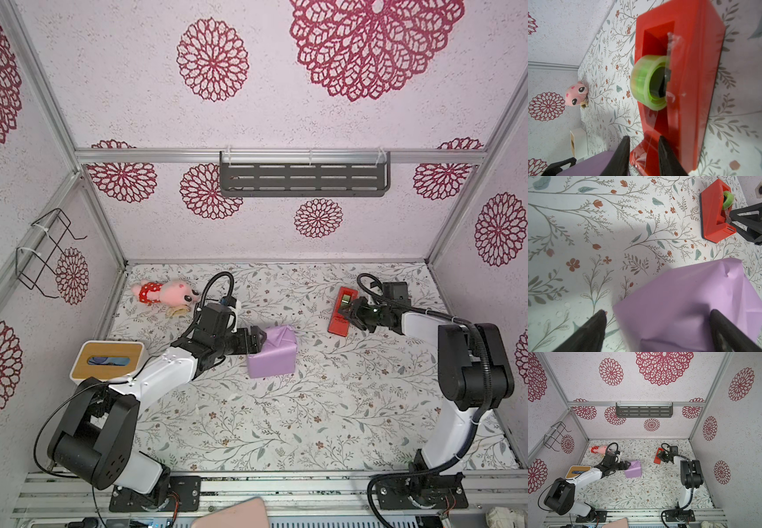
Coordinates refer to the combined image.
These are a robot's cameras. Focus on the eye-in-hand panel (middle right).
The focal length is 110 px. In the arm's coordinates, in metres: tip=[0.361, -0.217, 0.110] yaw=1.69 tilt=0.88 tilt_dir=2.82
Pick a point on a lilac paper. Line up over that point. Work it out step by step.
Lilac paper: at (690, 300)
Where the gripper would land: (626, 303)
Error right in the image ≈ 0.025 m
Error up in the image ≈ 0.012 m
Image right, in the arm's axes = (cos(yaw), sin(yaw)) = (cos(1.69), sin(1.69)) = (-0.119, 0.993)
Image up, in the arm's axes = (-sin(yaw), cos(yaw)) = (-0.993, -0.119)
Move = error right × image right + error up × image up = 0.025 × (-0.119, 0.993) + 0.012 × (-0.993, -0.119) = (-0.015, 0.023) m
New position = tip + move = (0.361, -0.217) + (-0.015, 0.023) = (0.346, -0.194) m
Length of the move = √((-0.015)² + 0.023²) = 0.027 m
Already lined up (within 0.02 m)? 0.027 ≥ 0.02, so no
